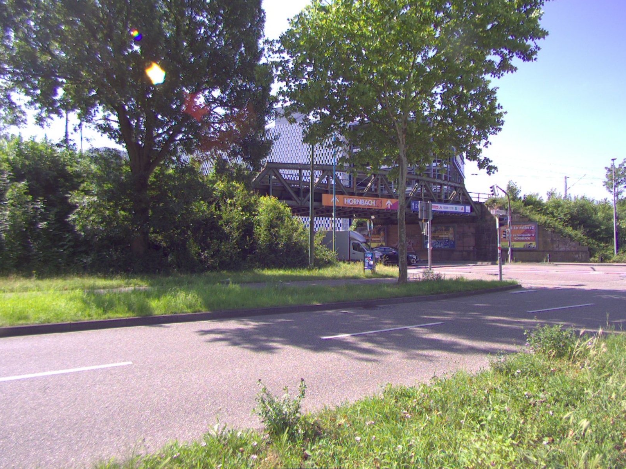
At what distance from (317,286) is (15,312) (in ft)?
27.3

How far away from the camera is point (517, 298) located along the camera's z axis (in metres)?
11.7

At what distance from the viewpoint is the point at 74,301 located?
27.8ft

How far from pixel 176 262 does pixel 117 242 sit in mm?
3150

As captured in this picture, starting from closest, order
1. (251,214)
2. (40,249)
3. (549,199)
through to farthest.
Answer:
(40,249) < (251,214) < (549,199)

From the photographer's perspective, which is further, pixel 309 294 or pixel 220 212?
pixel 220 212

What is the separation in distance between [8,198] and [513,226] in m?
44.2

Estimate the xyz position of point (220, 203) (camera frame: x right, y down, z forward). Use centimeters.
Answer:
(-602, -197, 2496)

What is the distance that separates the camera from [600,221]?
42.5 m

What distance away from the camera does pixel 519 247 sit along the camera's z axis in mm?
42763

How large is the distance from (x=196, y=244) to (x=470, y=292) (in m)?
14.1

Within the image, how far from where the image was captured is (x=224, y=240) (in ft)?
71.9

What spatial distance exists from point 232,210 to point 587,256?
37.1m

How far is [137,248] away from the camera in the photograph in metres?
19.6

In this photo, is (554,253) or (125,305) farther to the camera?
(554,253)

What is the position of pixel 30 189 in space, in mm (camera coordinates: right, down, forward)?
(-14846, -2259, 20040)

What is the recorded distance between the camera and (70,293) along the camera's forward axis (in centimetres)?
978

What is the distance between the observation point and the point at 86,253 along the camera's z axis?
1908 cm

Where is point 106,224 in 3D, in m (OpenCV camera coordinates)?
(-10.28, -0.49, 19.05)

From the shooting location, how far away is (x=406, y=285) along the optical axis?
13.0 meters

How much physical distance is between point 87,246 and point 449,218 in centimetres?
3990

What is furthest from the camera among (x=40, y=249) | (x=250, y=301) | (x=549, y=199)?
(x=549, y=199)

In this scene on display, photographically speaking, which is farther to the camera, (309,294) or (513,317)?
(309,294)
